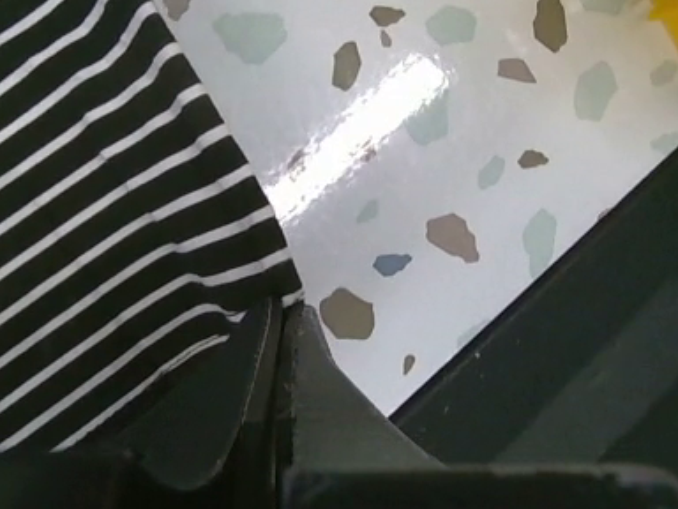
**Question:** If you measured from the camera, how much farther would pixel <378, 334> be than pixel <112, 59>? I need it in inches. Tell me briefly.
**Answer:** 2.0 inches farther.

**Question:** what depth is pixel <608, 324> at
I need it in inches. Tell me briefly.
**Answer:** I'd say 9.3 inches.

**Question:** I wonder if pixel <117, 198> is further away from the camera than pixel <534, 285>.
**Answer:** No

**Question:** How far is pixel <334, 204> from where the picture was taken? I need it in inches. Tell me briefly.
**Answer:** About 8.0 inches from the camera.

**Question:** what depth is pixel <557, 220> at
I need it in inches. Tell me briefly.
**Answer:** About 8.9 inches from the camera.

